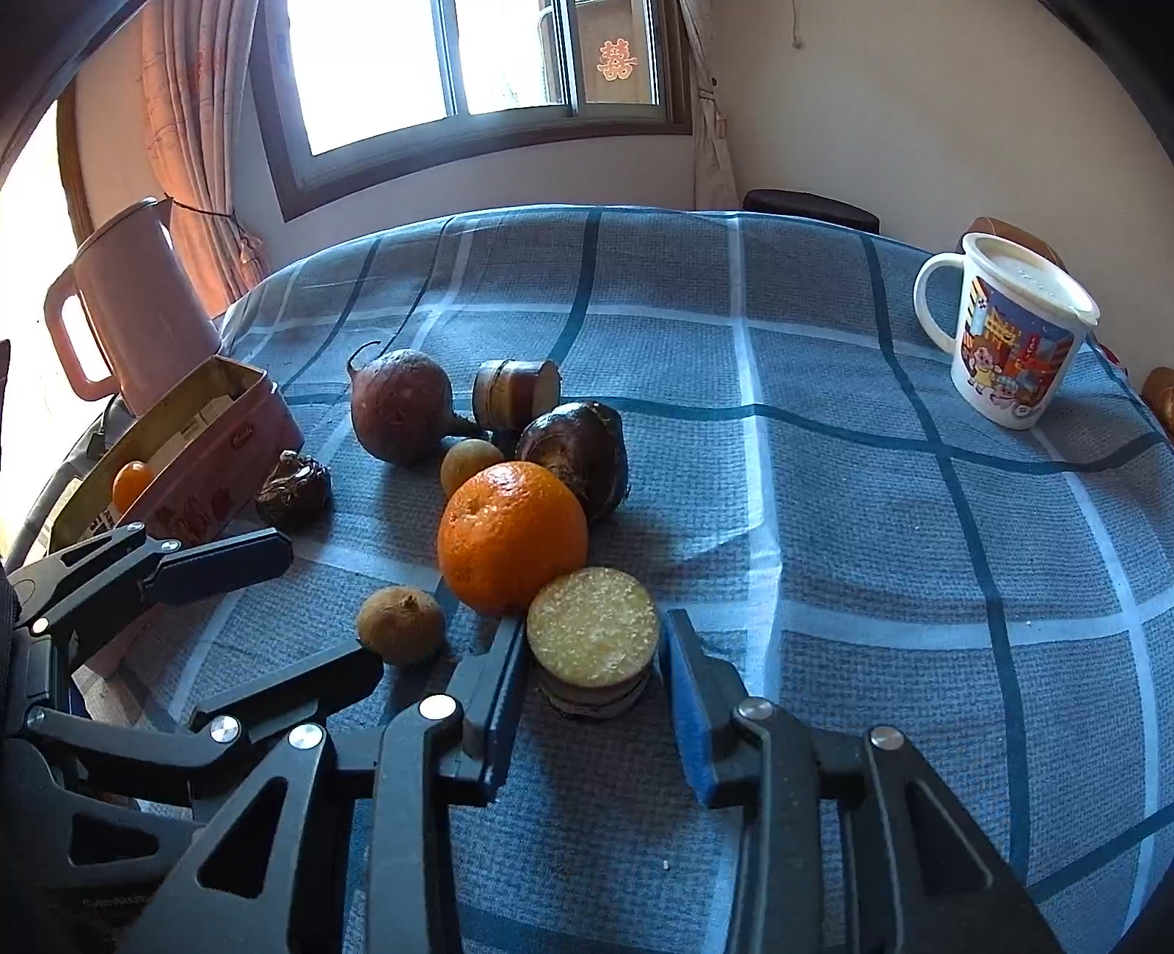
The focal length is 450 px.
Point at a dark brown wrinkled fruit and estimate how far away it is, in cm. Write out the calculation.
Location: (577, 442)
Edge pixels: (544, 414), (627, 487)
Size in the image = √((627 − 544)² + (487 − 414)²) = 111 px
Physical size ≈ 3.9 cm
Distance from the camera = focal length × physical size / size in the image = 450 × 3.9 / 111 = 15.8 cm
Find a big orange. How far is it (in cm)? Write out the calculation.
Location: (511, 525)
Edge pixels: (446, 581), (570, 490)
Size in the image = √((570 − 446)² + (581 − 490)²) = 154 px
Physical size ≈ 4.4 cm
Distance from the camera = focal length × physical size / size in the image = 450 × 4.4 / 154 = 12.9 cm
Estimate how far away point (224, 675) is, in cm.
12.4
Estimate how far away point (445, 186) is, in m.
1.044
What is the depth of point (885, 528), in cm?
14.9
